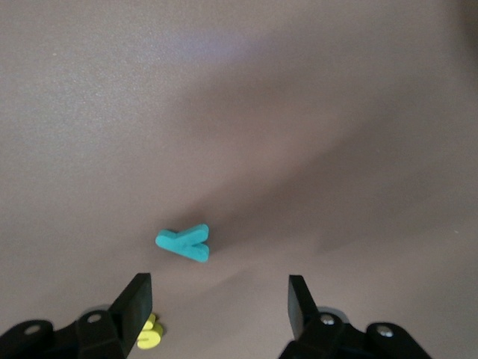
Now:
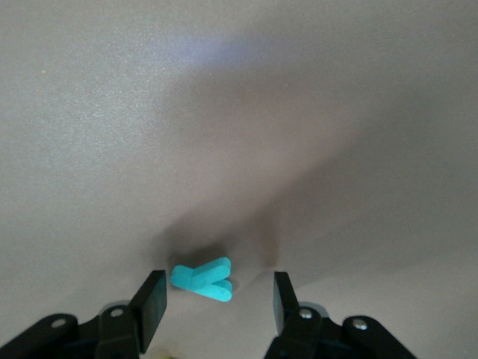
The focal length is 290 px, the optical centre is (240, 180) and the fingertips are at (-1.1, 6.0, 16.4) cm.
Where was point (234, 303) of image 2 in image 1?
[210, 263]
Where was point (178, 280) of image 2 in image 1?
[162, 242]
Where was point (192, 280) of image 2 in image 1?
[174, 242]
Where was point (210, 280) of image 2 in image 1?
[190, 242]
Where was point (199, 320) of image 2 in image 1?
[179, 279]
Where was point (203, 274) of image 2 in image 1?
[184, 237]
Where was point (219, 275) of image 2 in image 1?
[198, 239]
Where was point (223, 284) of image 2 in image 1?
[201, 246]
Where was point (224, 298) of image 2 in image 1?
[201, 259]
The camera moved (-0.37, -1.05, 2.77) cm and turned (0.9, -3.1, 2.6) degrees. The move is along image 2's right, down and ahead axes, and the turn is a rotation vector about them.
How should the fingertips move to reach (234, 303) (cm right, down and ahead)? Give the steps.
In image 1: (210, 263)
Lens distortion: small
With the camera's turn undone = (210, 263) rotated by (-0.9, 3.1, -2.6) degrees = (230, 269)
Shift in y = 269 - 303 = -34 px
Pixels from centre = 269 - 180 = 89 px
Depth = (focal length * move down - pixels from centre * move ahead) / shift = (290 * (-1.05) - 89 * 2.77) / (-34) = (-304.5 - 246.53) / (-34) = -551.03 / (-34) = 16.2 cm
Right of the camera = (x - centre x) * depth / focal length = (234 - 240) * 16.2 / 290 = -0.3 cm
Down from the camera = (y - centre y) * depth / focal length = (303 - 180) * 16.2 / 290 = 6.9 cm
From the fingertips = (right, down, depth) - fingertips = (-0.3, 6.9, 16.2) - (-1.1, 6.0, 16.4) = (0.8, 0.9, -0.2) cm
Is that point where the fingertips would close? yes
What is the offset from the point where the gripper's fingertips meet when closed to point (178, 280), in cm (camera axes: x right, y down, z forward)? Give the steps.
In image 1: (162, 242)
Lens distortion: small
With the camera's turn undone = (162, 242) rotated by (-0.9, 3.1, -2.6) degrees = (181, 249)
Shift in y = 249 - 280 = -31 px
Pixels from centre = 249 - 180 = 69 px
Depth = (focal length * move down - pixels from centre * move ahead) / shift = (290 * (-1.05) - 69 * 2.77) / (-31) = (-304.5 - 191.13) / (-31) = -495.63 / (-31) = 16.0 cm
Right of the camera = (x - centre x) * depth / focal length = (178 - 240) * 16.0 / 290 = -3.4 cm
Down from the camera = (y - centre y) * depth / focal length = (280 - 180) * 16.0 / 290 = 5.5 cm
From the fingertips = (right, down, depth) - fingertips = (-3.4, 5.5, 16.0) - (-1.1, 6.0, 16.4) = (-2.3, -0.5, -0.4) cm
Is that point where the fingertips would close? maybe
